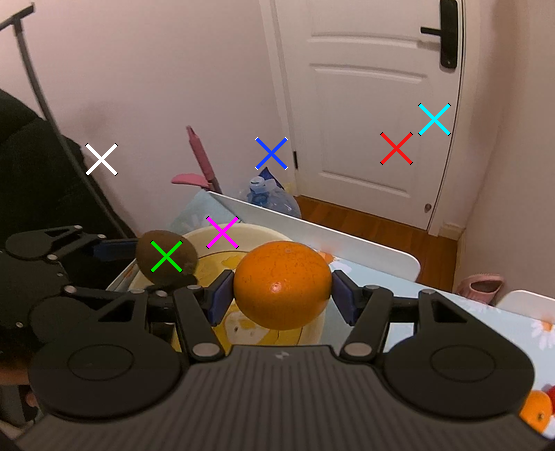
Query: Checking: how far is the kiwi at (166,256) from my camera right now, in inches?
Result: Estimated at 7.5 in.
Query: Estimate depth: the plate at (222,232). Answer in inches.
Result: Roughly 11.3 in from the viewpoint.
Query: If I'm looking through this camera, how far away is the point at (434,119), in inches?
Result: Around 32.9 in.
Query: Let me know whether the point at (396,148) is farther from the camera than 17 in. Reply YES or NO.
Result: YES
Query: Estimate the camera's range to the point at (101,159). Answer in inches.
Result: 22.4 in, roughly.
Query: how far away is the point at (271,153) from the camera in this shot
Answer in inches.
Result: Somewhere near 50.5 in.
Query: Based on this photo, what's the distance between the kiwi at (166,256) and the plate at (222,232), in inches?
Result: Roughly 4.0 in.
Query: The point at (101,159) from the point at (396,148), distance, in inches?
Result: Estimated: 43.1 in.
